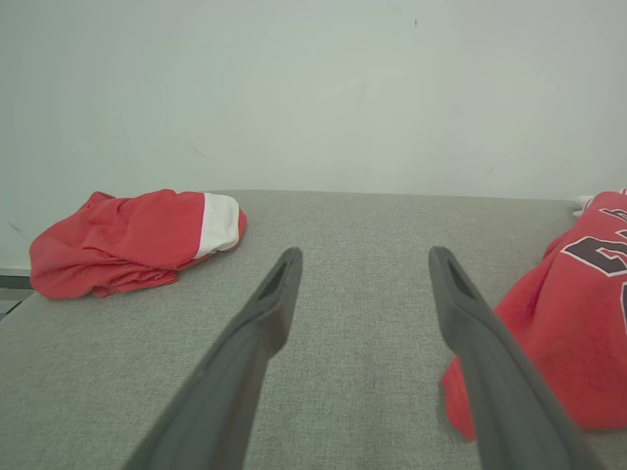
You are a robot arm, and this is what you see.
The longest measurement of the bunched cloth is around 19.9 cm.
From the viewpoint of this photo, the bunched cloth is 27.9 cm away.
